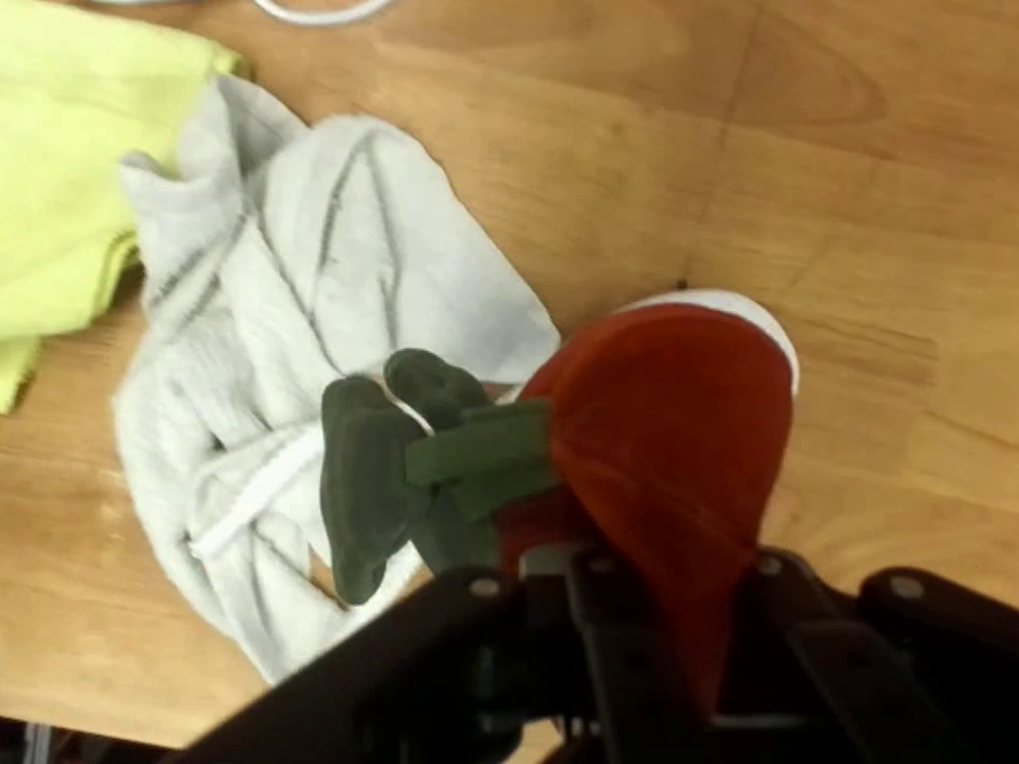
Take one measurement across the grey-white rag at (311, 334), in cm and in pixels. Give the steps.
Real span ≈ 20.4 cm
Edge pixels: (127, 482), (466, 211)
Span in pixels = √((466 - 127)² + (482 - 211)²) = 434 px
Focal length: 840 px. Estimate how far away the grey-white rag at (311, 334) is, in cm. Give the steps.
Distance = focal length × real span / span in pixels = 840 × 20.4 / 434 = 39.5 cm
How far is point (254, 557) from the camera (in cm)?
41.9
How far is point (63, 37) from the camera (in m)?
0.363
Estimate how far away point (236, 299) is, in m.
0.377
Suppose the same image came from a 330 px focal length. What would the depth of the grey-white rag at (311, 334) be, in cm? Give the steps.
Distance = focal length × real span / span in pixels = 330 × 20.4 / 434 = 15.5 cm
